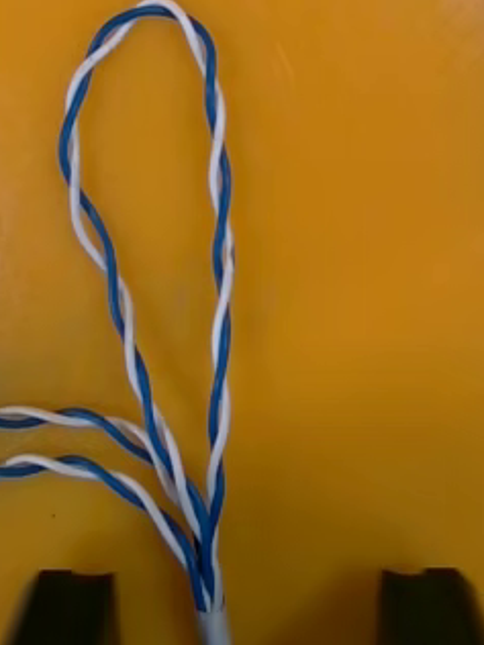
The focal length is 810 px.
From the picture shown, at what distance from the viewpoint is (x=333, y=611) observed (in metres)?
0.110

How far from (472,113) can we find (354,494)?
0.164 ft

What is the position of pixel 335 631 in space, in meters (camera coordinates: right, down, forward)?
(0.012, 0.039, 0.110)

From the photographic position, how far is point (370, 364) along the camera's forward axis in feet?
0.336

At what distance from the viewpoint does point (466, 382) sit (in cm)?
10.3

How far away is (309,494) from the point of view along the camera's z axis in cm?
10.6

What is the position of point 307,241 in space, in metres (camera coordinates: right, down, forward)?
(0.008, -0.010, 0.099)

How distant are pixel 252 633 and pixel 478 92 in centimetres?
7.5

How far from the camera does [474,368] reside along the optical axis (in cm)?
10.2

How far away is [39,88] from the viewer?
0.095 meters

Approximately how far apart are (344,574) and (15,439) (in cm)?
4.5

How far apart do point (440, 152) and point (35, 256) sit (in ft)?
0.169

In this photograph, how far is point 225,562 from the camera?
10.9cm

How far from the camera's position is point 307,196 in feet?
0.321

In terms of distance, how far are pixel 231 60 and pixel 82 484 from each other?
2.23 inches

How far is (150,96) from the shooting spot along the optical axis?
9.5 cm

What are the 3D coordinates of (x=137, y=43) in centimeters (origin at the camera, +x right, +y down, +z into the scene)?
(-1.3, -3.4, 9.4)

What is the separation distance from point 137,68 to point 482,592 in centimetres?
8.0
